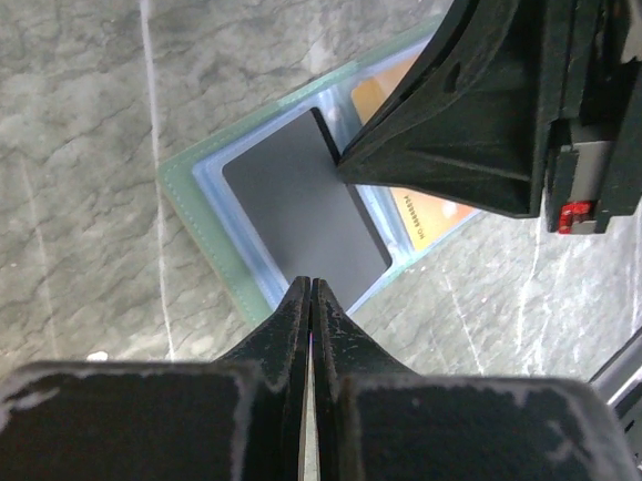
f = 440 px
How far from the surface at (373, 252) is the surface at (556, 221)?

Roughly 8.5 centimetres in a straight line.

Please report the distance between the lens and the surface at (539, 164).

Depth: 13.4 centimetres.

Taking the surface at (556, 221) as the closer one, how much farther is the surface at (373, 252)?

6.6 centimetres.

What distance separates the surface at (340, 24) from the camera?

The depth is 18.8 centimetres.

